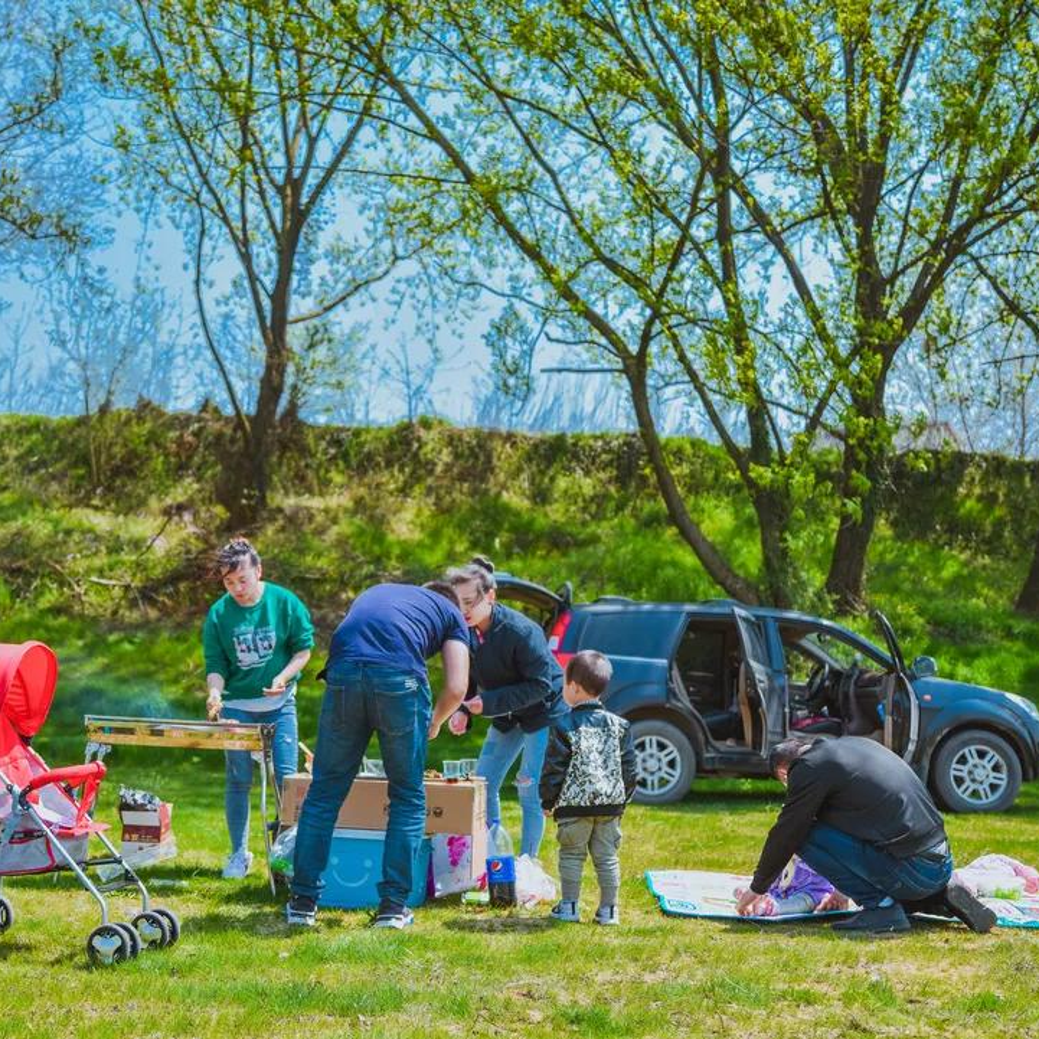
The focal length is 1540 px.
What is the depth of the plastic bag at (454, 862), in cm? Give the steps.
Opposite edges: (444, 833), (444, 898)
Real size ≈ 32.8 cm
Apparent size = 898 - 833 = 65 px
Distance from the camera = focal length * real size / apparent size = 1540 * 32.8 / 65 = 777.1 cm
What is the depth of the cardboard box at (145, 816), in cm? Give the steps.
Opposite edges: (121, 823), (171, 815)
Real size ≈ 26.0 cm
Apparent size = sqrt((171 - 121)^2 + (823 - 815)^2) = 51 px
Distance from the camera = focal length * real size / apparent size = 1540 * 26.0 / 51 = 785.1 cm
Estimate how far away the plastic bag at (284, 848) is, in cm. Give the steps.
Opposite edges: (290, 826), (284, 876)
Real size ≈ 25.5 cm
Apparent size = sqrt((290 - 284)^2 + (876 - 826)^2) = 50 px
Distance from the camera = focal length * real size / apparent size = 1540 * 25.5 / 50 = 785.4 cm
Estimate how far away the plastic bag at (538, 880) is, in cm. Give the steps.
Opposite edges: (525, 855), (525, 905)
Real size ≈ 25.3 cm
Apparent size = 905 - 855 = 50 px
Distance from the camera = focal length * real size / apparent size = 1540 * 25.3 / 50 = 779.2 cm
